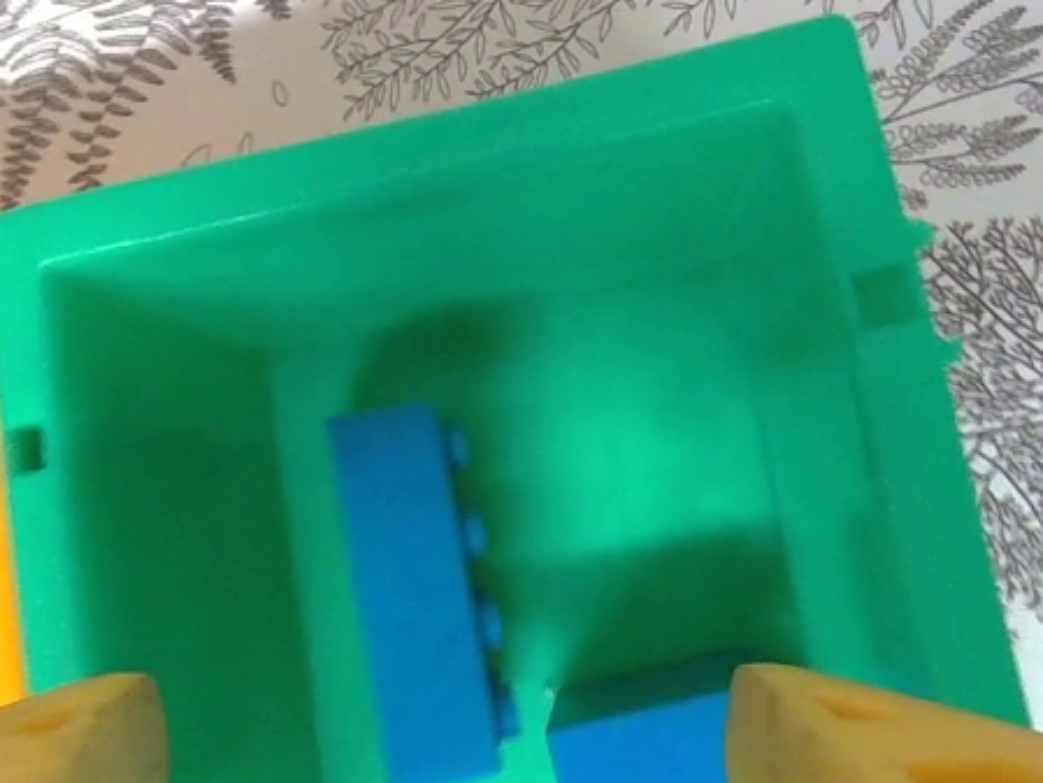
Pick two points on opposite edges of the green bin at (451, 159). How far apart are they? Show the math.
True size ~ 11.8 cm
Edge pixels: (27, 652), (956, 431)
Size in the image = sqrt((956 - 27)**2 + (652 - 431)**2) = 955 px
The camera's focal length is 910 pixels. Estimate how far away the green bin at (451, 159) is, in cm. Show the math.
Depth = focal length * true size / size in the image = 910 * 11.8 / 955 = 11.2 cm
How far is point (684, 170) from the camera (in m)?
0.123
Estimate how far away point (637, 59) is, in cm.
19.2
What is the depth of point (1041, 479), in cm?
16.7
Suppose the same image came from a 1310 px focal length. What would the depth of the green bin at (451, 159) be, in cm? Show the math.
Depth = focal length * true size / size in the image = 1310 * 11.8 / 955 = 16.2 cm
